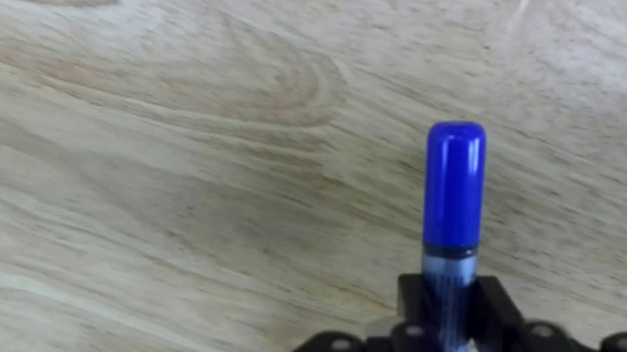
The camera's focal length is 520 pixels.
length the shiny blue plastic cap seen at (454, 165) please
A: 1.1 cm B: 3.8 cm C: 2.0 cm
=> B
How wide does the shiny blue plastic cap seen at (454, 165) measure, in cm?
=> 1.8 cm
From where this photo was taken, how far away is the shiny blue plastic cap seen at (454, 165)?
A: 9.5 cm B: 15.4 cm C: 25.0 cm
=> B
